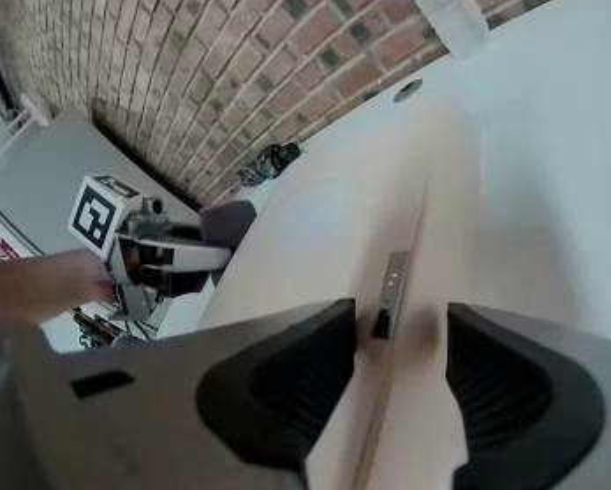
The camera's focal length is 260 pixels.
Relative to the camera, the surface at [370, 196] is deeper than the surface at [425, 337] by 3.8 cm.
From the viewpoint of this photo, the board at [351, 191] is 16.1 cm away.
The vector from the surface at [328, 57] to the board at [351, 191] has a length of 42.4 cm.
